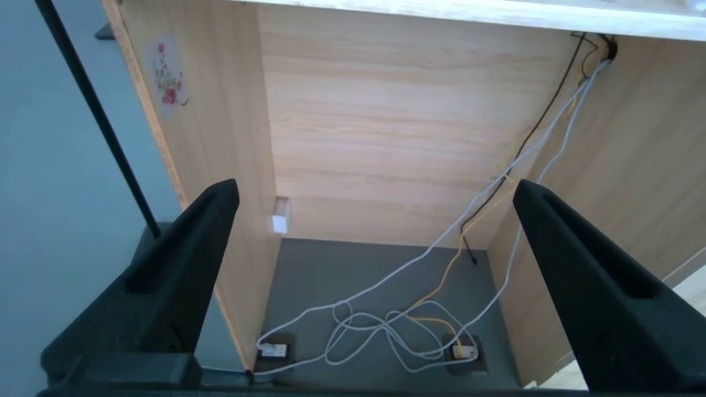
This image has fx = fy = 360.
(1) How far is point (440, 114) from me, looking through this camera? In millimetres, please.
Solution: around 973 mm
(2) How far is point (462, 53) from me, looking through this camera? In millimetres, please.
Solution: around 857 mm
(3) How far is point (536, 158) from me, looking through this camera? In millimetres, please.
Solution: around 1061 mm
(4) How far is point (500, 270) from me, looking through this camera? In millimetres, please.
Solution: around 1259 mm
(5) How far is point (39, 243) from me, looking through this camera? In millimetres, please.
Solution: around 1261 mm
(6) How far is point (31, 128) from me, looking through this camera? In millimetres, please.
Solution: around 1487 mm
